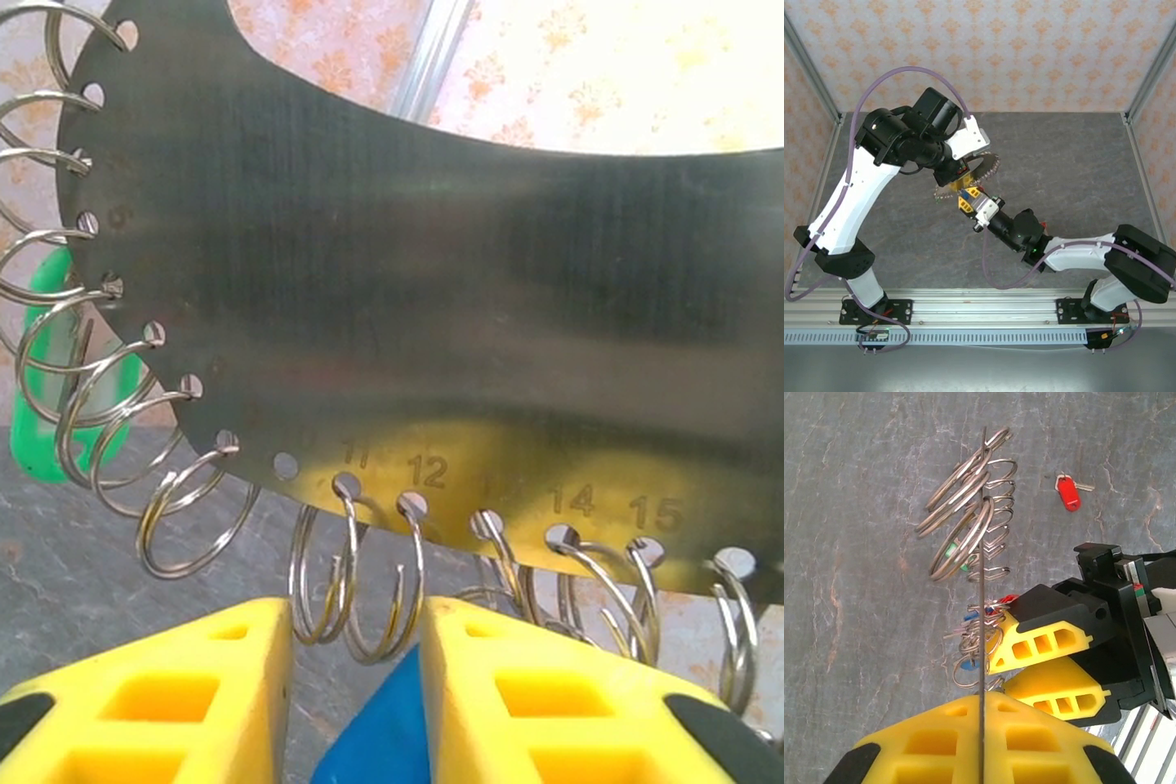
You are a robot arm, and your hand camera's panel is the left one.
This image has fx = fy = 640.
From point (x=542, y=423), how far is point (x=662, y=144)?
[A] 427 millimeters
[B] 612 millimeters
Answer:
[B]
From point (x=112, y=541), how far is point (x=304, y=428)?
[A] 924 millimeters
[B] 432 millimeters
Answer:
[B]
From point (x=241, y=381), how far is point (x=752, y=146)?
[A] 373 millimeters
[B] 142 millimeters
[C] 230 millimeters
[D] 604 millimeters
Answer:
[D]
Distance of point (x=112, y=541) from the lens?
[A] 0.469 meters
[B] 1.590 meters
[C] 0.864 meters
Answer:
[A]
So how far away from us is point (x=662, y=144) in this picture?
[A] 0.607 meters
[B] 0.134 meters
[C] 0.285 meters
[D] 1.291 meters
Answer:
[A]
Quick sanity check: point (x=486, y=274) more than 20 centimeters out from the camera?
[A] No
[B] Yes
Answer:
[A]
